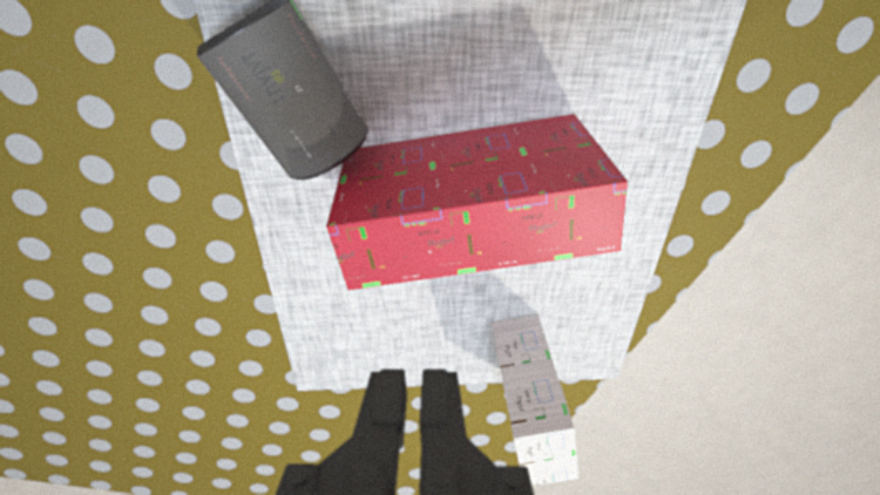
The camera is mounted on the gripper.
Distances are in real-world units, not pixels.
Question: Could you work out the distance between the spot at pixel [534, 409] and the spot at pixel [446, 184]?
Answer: 24.1 cm

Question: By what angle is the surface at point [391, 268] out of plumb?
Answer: 90 degrees

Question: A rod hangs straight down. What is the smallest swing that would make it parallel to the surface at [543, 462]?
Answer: 90 degrees

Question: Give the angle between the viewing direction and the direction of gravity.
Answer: 36 degrees

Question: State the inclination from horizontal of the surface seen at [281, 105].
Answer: 6 degrees

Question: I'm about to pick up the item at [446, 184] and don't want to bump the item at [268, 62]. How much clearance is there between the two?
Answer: 1.3 cm

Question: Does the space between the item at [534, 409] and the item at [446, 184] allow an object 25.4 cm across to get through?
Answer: nope

